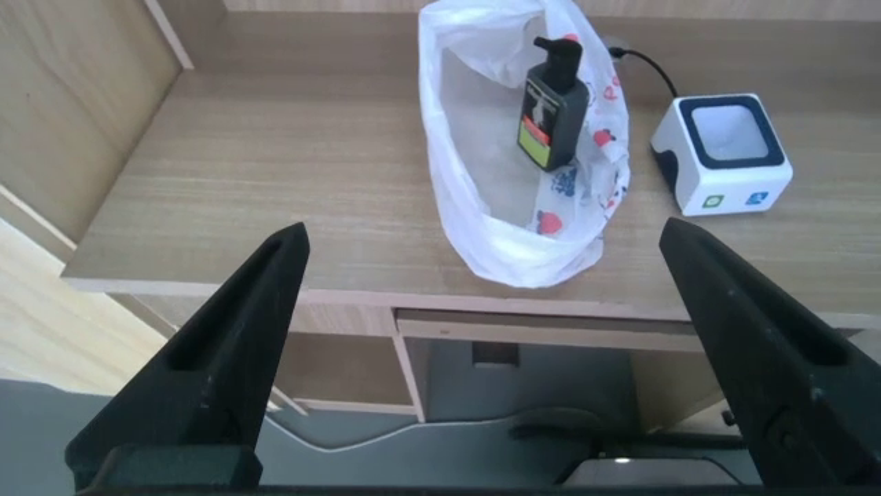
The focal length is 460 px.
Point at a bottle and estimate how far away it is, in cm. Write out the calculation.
Position in the image: (555, 98)
Edge pixels: (544, 170), (565, 39)
Apparent size = √((565 − 544)² + (170 − 39)²) = 133 px
True size ≈ 12.9 cm
Depth = focal length × true size ÷ apparent size = 460 × 12.9 ÷ 133 = 44.6 cm
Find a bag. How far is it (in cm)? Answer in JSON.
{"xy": [525, 214], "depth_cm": 45.9}
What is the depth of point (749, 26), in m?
0.639
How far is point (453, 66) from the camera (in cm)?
52.7
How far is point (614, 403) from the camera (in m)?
1.035
